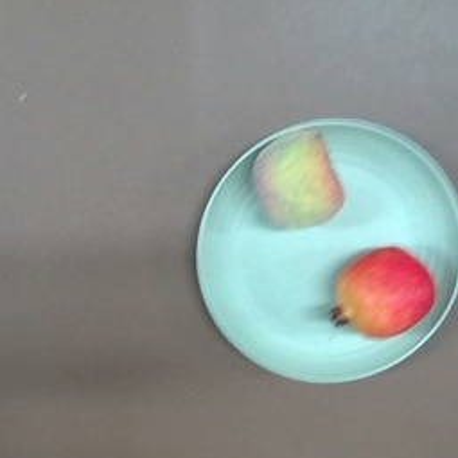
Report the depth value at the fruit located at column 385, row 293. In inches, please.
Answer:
21.3 inches.
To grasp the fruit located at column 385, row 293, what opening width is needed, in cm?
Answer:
Best guess: 7.6 centimeters.
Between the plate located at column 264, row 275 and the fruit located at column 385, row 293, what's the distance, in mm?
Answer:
roughly 118 millimeters
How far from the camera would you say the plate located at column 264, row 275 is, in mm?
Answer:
Estimated at 618 millimeters.
